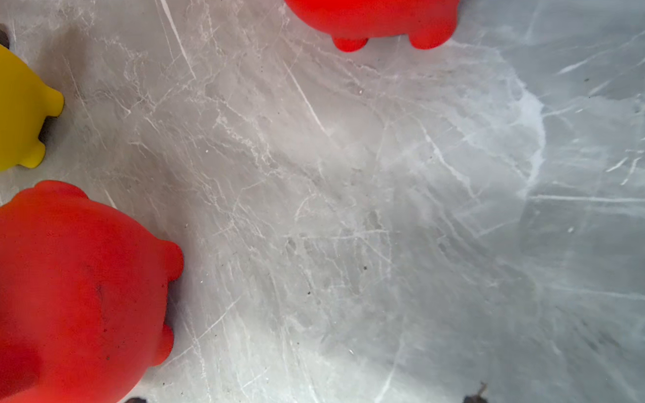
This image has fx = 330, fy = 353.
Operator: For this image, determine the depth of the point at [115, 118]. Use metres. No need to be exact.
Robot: It's about 0.29m away.
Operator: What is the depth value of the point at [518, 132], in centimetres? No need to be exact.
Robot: 18cm from the camera.
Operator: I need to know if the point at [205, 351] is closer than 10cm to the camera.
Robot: nope
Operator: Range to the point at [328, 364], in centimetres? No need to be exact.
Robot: Close to 17cm.
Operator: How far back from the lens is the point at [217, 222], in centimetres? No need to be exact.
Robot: Estimated at 22cm.
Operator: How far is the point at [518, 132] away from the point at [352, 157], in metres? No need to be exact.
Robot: Approximately 0.09m.
